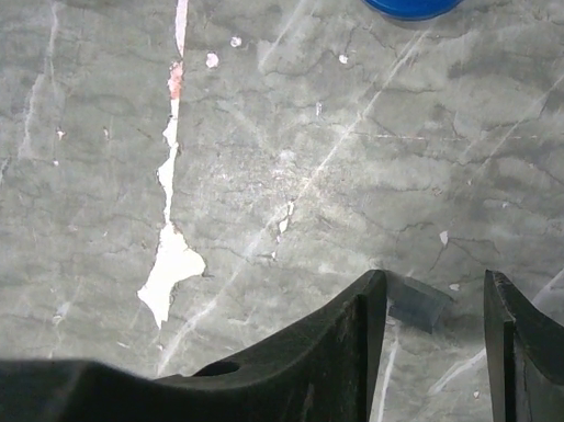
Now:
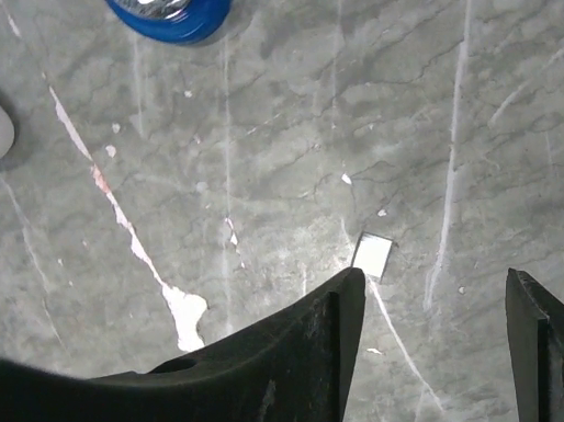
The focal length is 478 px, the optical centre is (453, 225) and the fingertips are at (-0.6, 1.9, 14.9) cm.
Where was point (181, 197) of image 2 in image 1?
[256, 153]
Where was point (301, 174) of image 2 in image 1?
[401, 206]
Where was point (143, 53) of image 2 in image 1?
out of view
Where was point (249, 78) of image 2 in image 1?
[419, 86]
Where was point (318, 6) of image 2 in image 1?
[540, 65]
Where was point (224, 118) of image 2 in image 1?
[362, 106]
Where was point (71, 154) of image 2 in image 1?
[162, 35]
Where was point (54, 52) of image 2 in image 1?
out of view
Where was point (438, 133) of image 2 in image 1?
[562, 248]
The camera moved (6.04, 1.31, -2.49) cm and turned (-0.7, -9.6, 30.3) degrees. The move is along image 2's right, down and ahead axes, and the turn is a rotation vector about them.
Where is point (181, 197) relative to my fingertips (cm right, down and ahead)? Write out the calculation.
Same point in image 1: (256, 153)
Lens distortion: small
Without the rotation = (256, 153) rotated by (0.7, 9.6, -30.3) degrees = (331, 235)
Disparity in x = 331 − 181 = 150 px
Pixels from centre = 331 − 453 = -122 px
Depth = (focal length × move right − pixels from centre × move ahead) ÷ disparity = (478 × 6.04 − (-122) × (-2.49)) ÷ 150 = (2887.12 − 303.78) ÷ 150 = 2583.34 ÷ 150 = 17.2 cm
Right of the camera = (x − centre x) × depth ÷ focal length = (181 − 453) × 17.2 ÷ 478 = -9.8 cm
Down from the camera = (y − centre y) × depth ÷ focal length = (197 − 225) × 17.2 ÷ 478 = -1.0 cm
From the fingertips = (right, down, depth) − fingertips = (-9.8, -1.0, 17.2) − (-0.6, 1.9, 14.9) = (-9.2, -2.9, 2.3) cm
Between the fingers? no
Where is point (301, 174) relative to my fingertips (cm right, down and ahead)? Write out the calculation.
Same point in image 1: (401, 206)
Lens distortion: small
Without the rotation = (401, 206) rotated by (0.7, 9.6, -30.3) degrees = (474, 209)
Disparity in x = 474 − 301 = 173 px
Pixels from centre = 474 − 453 = 21 px
Depth = (focal length × move right − pixels from centre × move ahead) ÷ disparity = (478 × 6.04 − 21 × (-2.49)) ÷ 173 = (2887.12 − (-52.29)) ÷ 173 = 2939.41 ÷ 173 = 17.0 cm
Right of the camera = (x − centre x) × depth ÷ focal length = (301 − 453) × 17.0 ÷ 478 = -5.4 cm
Down from the camera = (y − centre y) × depth ÷ focal length = (174 − 225) × 17.0 ÷ 478 = -1.8 cm
From the fingertips = (right, down, depth) − fingertips = (-5.4, -1.8, 17.0) − (-0.6, 1.9, 14.9) = (-4.8, -3.7, 2.1) cm
Between the fingers? no
